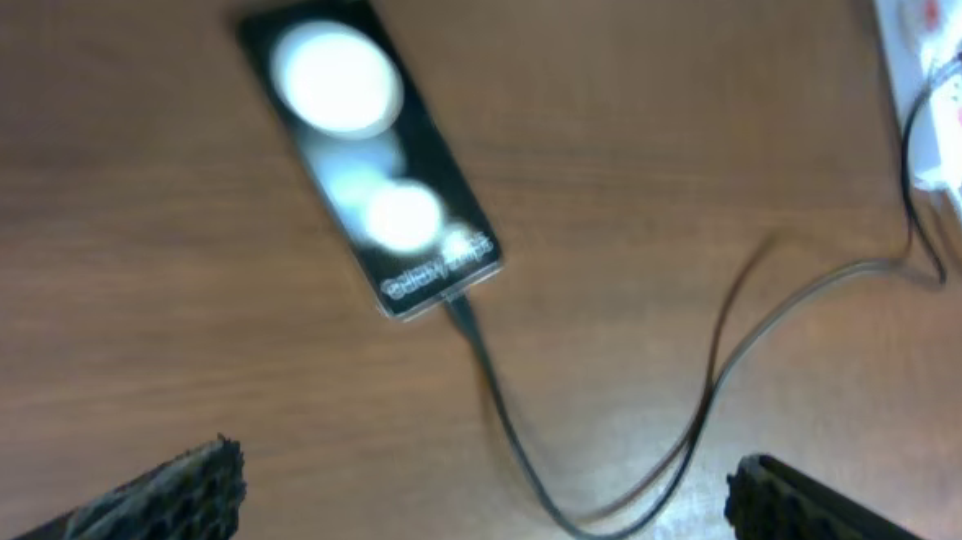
Distance and direction, both horizontal and vertical, from the gripper's aim to the phone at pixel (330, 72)?
a. right 0.08 metres, up 0.05 metres
b. left 0.08 metres, up 0.05 metres
c. left 0.08 metres, down 0.05 metres
d. right 0.08 metres, down 0.05 metres
b
By how much should the gripper move forward to bring its tips level with the phone?
a. 0.13 metres
b. 0.21 metres
b
